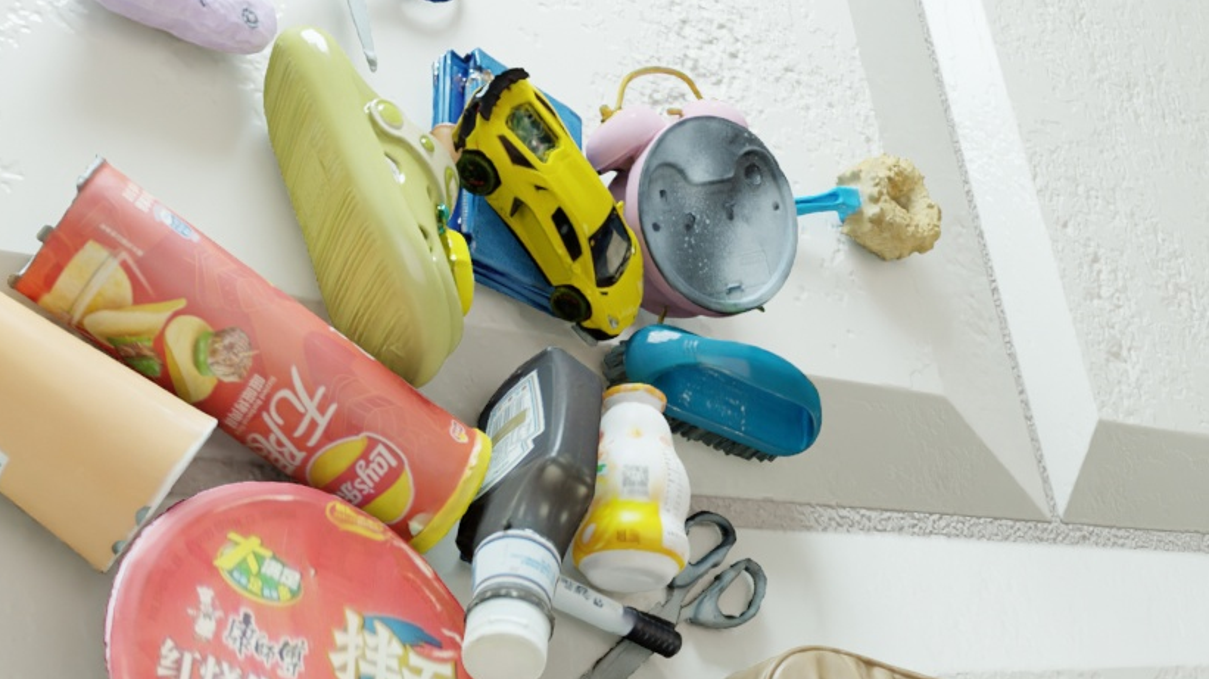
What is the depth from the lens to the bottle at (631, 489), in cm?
72.0
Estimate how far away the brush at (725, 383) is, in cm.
78.2
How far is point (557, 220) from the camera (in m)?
0.70
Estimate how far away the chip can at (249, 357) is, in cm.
61.0
